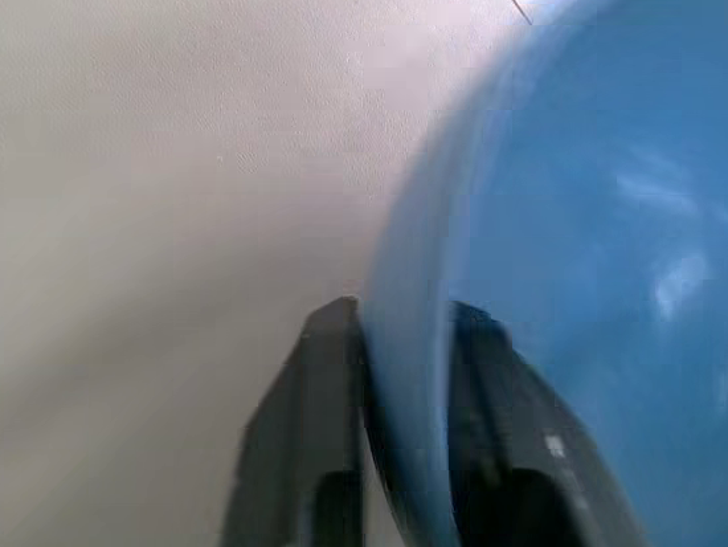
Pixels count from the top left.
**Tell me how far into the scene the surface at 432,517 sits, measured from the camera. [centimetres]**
I'd say 6.3 centimetres.

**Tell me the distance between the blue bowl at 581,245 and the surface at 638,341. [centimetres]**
Approximately 3.3 centimetres.

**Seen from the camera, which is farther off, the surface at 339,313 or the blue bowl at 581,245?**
The blue bowl at 581,245 is more distant.

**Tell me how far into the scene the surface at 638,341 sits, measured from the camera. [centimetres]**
Approximately 14.4 centimetres.

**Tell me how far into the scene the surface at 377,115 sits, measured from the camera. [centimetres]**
The camera is 13.8 centimetres from the surface at 377,115.

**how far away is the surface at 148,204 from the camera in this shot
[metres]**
I'd estimate 0.108 metres.

